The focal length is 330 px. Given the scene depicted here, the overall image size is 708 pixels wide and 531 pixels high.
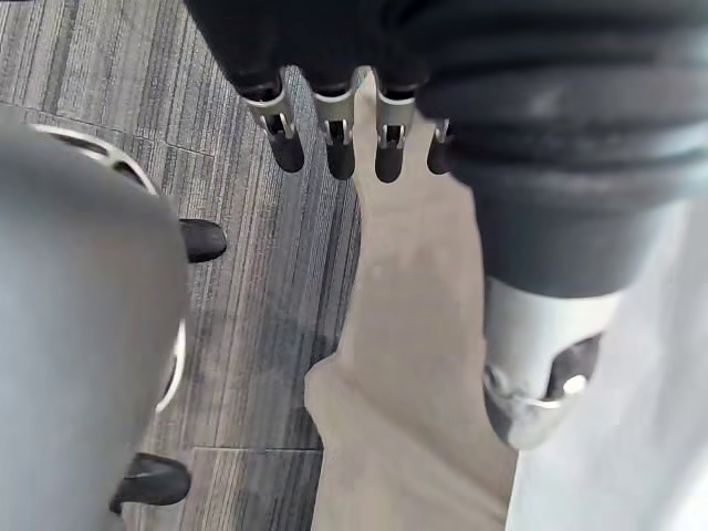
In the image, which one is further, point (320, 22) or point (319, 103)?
point (319, 103)

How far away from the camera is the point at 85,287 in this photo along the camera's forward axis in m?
0.084

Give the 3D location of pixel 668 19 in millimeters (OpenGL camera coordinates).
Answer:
(29, 24, -31)

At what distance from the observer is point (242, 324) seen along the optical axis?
1.813 ft

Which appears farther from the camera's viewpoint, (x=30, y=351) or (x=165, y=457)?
(x=165, y=457)

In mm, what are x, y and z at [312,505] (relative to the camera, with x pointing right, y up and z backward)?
(-89, -404, -584)

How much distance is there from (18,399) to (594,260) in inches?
4.99

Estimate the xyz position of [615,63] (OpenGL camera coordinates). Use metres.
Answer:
(0.026, 0.022, -0.035)

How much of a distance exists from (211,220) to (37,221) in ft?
1.624

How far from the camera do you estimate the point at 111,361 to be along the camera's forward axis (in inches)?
3.55

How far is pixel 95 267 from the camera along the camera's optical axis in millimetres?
84

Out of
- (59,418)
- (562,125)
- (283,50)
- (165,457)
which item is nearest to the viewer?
(562,125)

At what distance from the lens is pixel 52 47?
469mm

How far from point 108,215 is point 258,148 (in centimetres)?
53.7

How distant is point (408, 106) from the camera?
0.107 m

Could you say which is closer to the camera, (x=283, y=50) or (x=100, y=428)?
(x=283, y=50)

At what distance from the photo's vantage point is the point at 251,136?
0.566m

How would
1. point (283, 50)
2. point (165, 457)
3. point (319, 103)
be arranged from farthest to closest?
point (165, 457), point (319, 103), point (283, 50)

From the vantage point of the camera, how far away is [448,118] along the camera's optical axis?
48 mm

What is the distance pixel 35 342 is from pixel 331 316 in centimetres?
52.9

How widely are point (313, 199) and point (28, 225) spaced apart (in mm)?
539

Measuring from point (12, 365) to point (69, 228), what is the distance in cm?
3.6

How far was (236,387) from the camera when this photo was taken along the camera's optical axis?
54.8 centimetres
